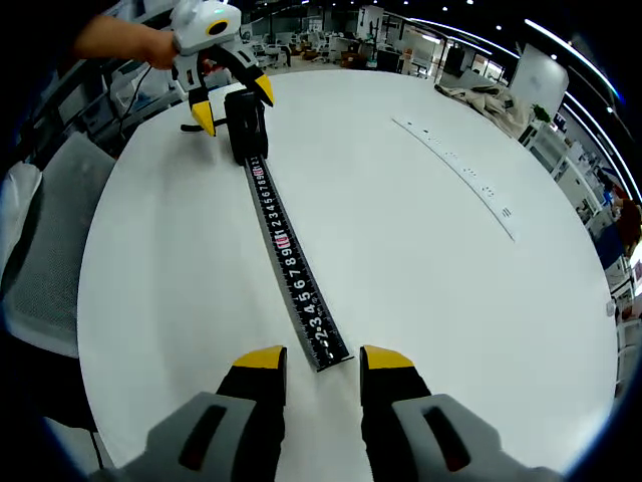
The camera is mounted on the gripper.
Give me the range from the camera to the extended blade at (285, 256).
16.4 cm
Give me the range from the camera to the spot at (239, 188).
21.7 cm
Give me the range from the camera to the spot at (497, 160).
31.6 cm
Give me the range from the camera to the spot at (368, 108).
34.8 cm
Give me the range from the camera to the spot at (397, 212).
20.9 cm
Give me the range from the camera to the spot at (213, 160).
24.5 cm
